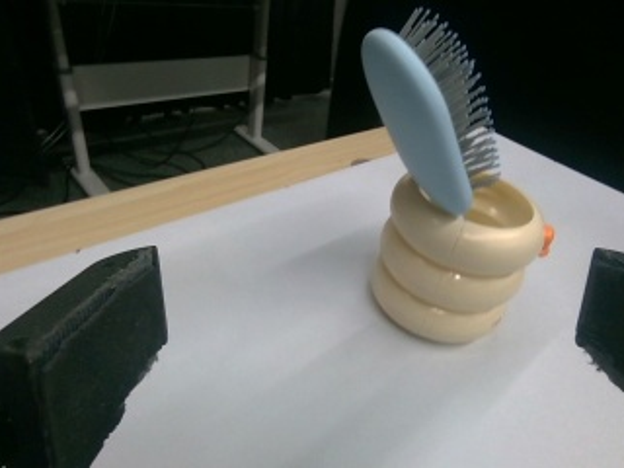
How much extra distance from the camera does the surface at x=158, y=240 have compared with the surface at x=389, y=428? Roughly 103 millimeters
depth from camera for the surface at x=80, y=234 Roughly 365 millimeters
how much further is the surface at x=273, y=51 than the surface at x=537, y=156 from the cam Roughly 1584 millimeters
Depth to the surface at x=293, y=381, please. Roughly 260 millimeters
The surface at x=273, y=51 from the surface at x=293, y=381, distance? Roughly 2197 millimeters
Less than 600 millimeters from the camera: is that where the surface at x=455, y=279 is? Write 1 for yes and 0 for no. 1
How far is the surface at x=455, y=279 away from the surface at x=80, y=234? Roughly 304 millimeters
what's the real distance the surface at x=158, y=240 to the surface at x=537, y=156 Roughly 538 millimeters
